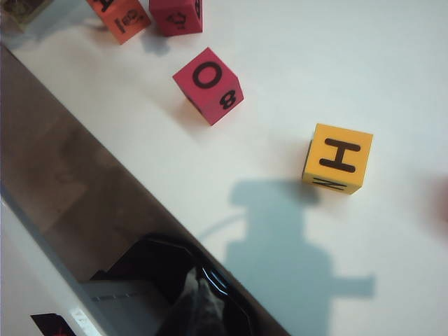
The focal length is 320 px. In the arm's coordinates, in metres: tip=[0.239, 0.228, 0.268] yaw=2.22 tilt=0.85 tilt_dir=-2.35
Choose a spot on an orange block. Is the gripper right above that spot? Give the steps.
Orange block: pixel (124, 17)
Where the gripper would land: (258, 272)
Gap right in the picture ≈ -0.150 m
Gap up in the picture ≈ 0.280 m
Picture right, in the arm's axes = (cos(yaw), sin(yaw)) = (cos(2.22), sin(2.22)) = (-0.605, 0.797)
Picture up, in the arm's axes = (-sin(yaw), cos(yaw)) = (-0.797, -0.605)
Move = gap right × picture right + gap up × picture up = -0.150 × (-0.605, 0.797) + 0.280 × (-0.797, -0.605) = (-0.132, -0.289) m
Goal = tip + move = (0.239, 0.228) + (-0.132, -0.289) = (0.107, -0.061) m
Length of the move = √((-0.132)² + (-0.289)²) = 0.318 m
Lined up (within 0.02 m)? 0.318 ≥ 0.02, so no
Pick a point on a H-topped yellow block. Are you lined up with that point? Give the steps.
H-topped yellow block: pixel (338, 152)
Where the gripper would land: (258, 272)
Gap right in the picture ≈ 0.076 m
Gap up in the picture ≈ 0.105 m
Picture right, in the arm's axes = (cos(yaw), sin(yaw)) = (cos(2.22), sin(2.22)) = (-0.605, 0.797)
Picture up, in the arm's axes = (-sin(yaw), cos(yaw)) = (-0.797, -0.605)
Move = gap right × picture right + gap up × picture up = 0.076 × (-0.605, 0.797) + 0.105 × (-0.797, -0.605) = (-0.130, -0.003) m
Goal = tip + move = (0.239, 0.228) + (-0.130, -0.003) = (0.109, 0.225) m
Length of the move = √((-0.130)² + (-0.003)²) = 0.130 m
Lined up (within 0.02 m)? 0.130 ≥ 0.02, so no
